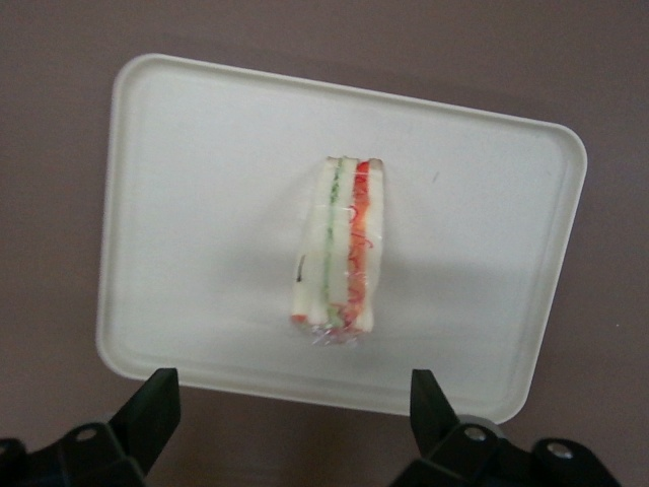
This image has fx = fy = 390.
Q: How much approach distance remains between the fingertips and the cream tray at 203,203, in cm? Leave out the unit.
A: 17.1
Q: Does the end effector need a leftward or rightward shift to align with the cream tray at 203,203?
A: left
